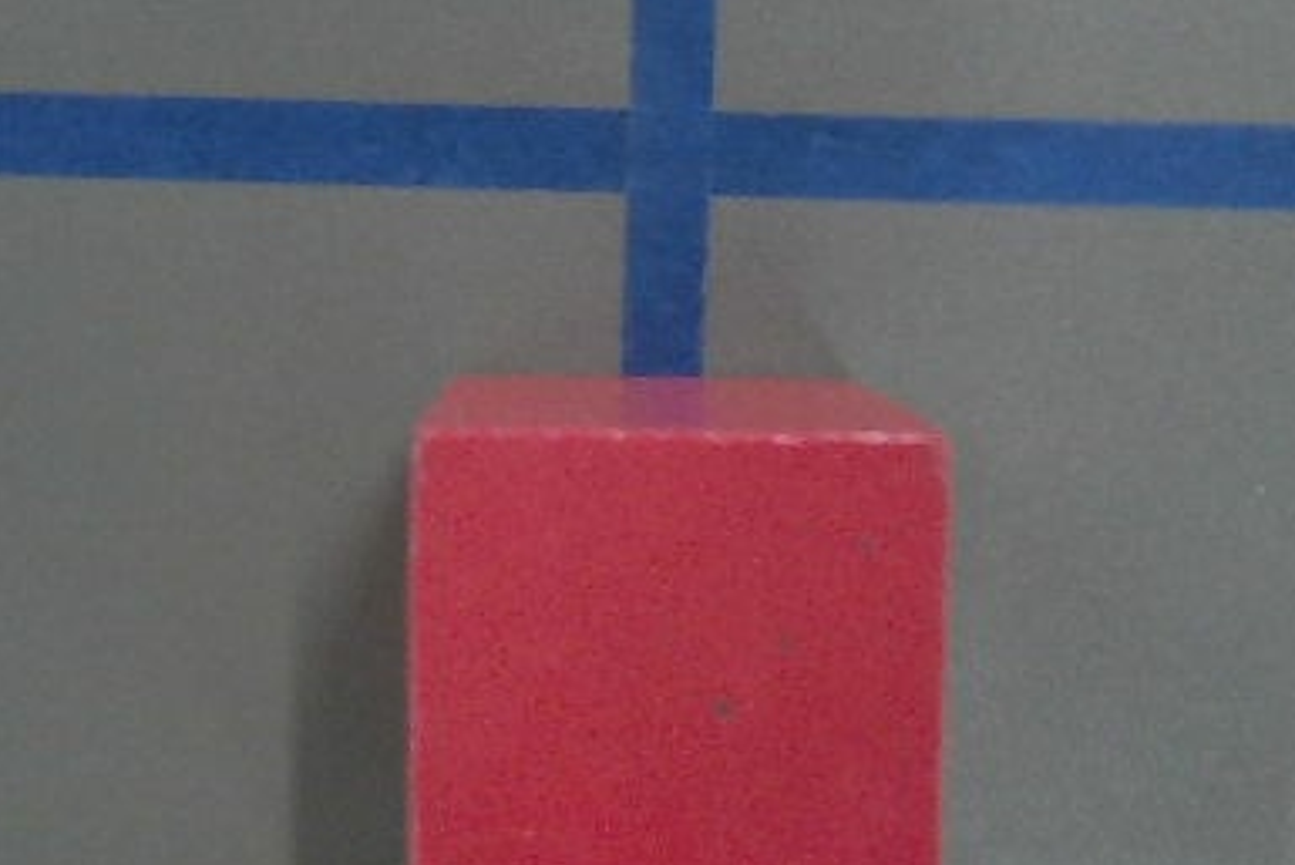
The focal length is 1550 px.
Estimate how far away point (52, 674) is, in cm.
19.8
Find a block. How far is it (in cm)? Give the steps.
Location: (681, 577)
Edges: (413, 669), (941, 675)
Apparent size = sqrt((941 - 413)^2 + (675 - 669)^2) = 528 px
Physical size ≈ 4.9 cm
Depth = focal length * physical size / apparent size = 1550 * 4.9 / 528 = 14.4 cm
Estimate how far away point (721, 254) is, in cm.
18.8
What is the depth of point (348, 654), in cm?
19.6
